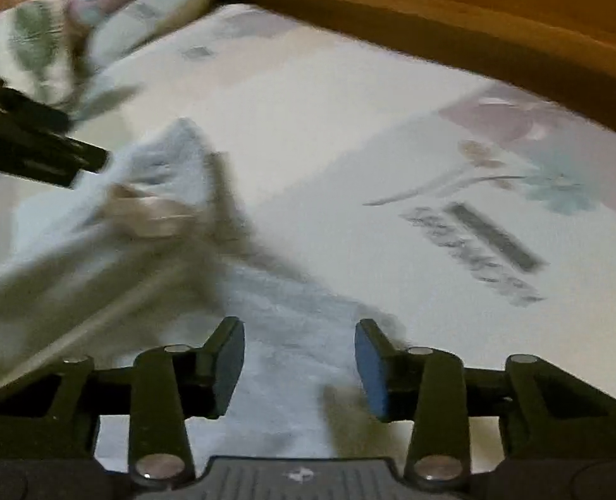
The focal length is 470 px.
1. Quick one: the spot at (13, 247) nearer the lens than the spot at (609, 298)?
Nope.
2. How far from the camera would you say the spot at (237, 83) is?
21.4 inches.
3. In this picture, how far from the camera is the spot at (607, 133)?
12.1 inches.
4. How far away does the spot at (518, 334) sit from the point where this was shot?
8.6 inches.
